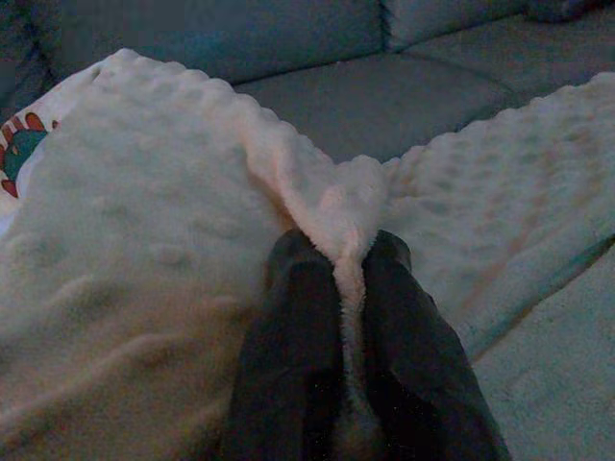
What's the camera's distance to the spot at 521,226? Roughly 11.6 centimeters.
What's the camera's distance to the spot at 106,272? Roughly 7.5 centimeters.
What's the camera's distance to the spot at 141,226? Roughly 9.0 centimeters.
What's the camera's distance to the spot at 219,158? Roughly 12.4 centimeters.
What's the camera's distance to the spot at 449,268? Roughly 10.3 centimeters.
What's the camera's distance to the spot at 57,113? Roughly 16.4 centimeters.
